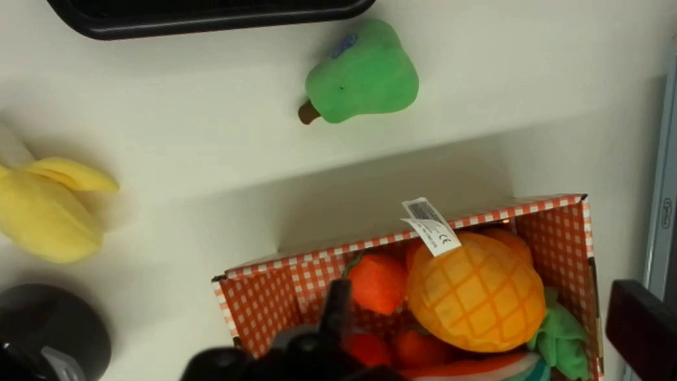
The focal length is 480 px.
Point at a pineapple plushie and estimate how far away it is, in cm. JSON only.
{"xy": [475, 287], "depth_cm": 30.4}
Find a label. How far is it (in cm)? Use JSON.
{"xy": [426, 221], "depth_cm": 30.2}
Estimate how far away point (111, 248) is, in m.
0.413
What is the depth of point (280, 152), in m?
0.400
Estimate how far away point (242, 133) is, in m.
0.393
